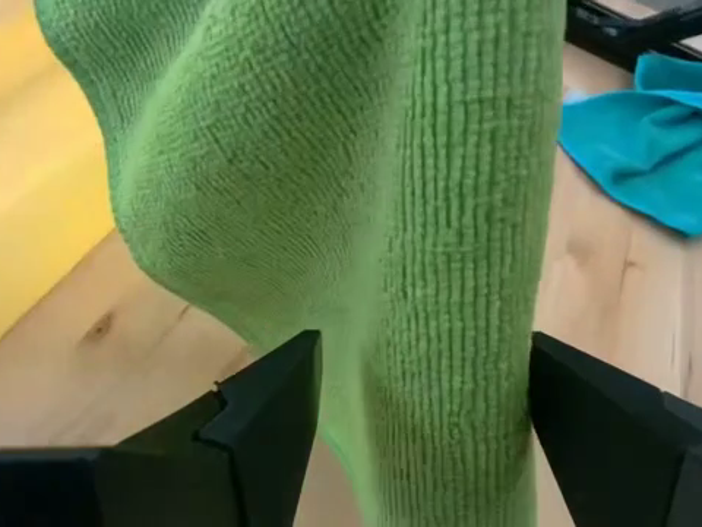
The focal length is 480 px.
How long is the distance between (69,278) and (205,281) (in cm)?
14.4

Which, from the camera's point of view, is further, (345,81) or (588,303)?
(588,303)

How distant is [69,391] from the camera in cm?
21.6

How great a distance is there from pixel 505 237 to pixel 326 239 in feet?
0.17

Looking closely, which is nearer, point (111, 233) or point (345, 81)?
point (345, 81)

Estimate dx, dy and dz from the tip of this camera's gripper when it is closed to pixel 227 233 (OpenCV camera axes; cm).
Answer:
(-4.9, -2.8, 1.7)

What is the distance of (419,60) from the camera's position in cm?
7.6

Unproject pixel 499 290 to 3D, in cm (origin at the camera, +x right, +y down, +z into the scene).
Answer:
(2.7, 0.5, 8.3)

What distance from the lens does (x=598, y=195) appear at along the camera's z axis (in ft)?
1.18

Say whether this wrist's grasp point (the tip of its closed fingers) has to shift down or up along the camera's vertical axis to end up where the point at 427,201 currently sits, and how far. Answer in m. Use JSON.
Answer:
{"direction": "up", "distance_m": 0.031}

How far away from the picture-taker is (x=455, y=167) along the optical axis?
0.08 meters

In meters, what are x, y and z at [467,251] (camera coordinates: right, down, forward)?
(0.020, -0.002, 0.082)

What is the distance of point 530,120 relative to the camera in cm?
7.4

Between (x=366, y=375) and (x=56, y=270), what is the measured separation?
20.3cm

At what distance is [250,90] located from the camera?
0.10 meters

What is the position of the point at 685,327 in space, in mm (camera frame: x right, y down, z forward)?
(226, 43, 304)

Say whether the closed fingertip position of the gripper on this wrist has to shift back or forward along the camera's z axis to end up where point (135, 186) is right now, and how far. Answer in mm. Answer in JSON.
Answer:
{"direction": "forward", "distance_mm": 22}

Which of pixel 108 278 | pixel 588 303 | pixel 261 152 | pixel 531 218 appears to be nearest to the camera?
pixel 531 218

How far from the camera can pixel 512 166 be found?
76 millimetres

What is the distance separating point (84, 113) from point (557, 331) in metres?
0.32

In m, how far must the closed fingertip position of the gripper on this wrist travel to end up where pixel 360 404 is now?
0.02

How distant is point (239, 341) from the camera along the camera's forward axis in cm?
24.3

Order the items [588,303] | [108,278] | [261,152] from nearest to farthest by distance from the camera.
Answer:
[261,152]
[108,278]
[588,303]

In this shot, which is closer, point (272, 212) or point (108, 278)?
point (272, 212)

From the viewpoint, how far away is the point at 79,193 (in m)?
0.27

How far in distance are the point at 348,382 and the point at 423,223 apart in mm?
56

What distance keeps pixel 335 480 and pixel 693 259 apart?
31.3 centimetres
